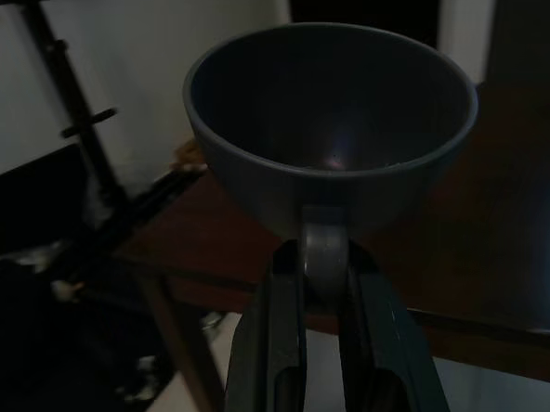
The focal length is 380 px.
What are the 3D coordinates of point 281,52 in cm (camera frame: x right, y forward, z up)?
(0.2, 15.3, 6.3)

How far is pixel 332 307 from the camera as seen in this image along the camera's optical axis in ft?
0.31

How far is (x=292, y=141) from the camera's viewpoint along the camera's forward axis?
0.578 feet

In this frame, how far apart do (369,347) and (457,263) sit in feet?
0.82

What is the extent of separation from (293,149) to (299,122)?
0.045ft

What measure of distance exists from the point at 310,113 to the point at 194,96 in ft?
0.23

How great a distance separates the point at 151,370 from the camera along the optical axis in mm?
905

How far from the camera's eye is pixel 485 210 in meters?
0.34

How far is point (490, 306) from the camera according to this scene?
0.825ft

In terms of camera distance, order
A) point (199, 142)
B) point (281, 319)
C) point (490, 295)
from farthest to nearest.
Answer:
1. point (490, 295)
2. point (199, 142)
3. point (281, 319)

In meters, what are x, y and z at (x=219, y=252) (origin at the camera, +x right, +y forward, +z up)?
(-0.052, 0.357, -0.044)

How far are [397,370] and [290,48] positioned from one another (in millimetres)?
129

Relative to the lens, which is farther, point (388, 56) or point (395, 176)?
point (388, 56)

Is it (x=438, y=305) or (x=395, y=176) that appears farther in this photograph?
(x=438, y=305)

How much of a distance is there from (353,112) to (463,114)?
59 millimetres

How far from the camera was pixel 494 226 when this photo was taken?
31.8cm

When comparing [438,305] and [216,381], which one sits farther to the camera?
[216,381]

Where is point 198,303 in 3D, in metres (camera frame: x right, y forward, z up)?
(-0.075, 0.371, -0.096)

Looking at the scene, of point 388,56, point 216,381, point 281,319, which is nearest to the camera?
point 281,319

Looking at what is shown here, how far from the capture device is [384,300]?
3.19 inches

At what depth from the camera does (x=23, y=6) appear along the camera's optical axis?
1.13 m

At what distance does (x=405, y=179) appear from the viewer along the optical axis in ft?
0.30
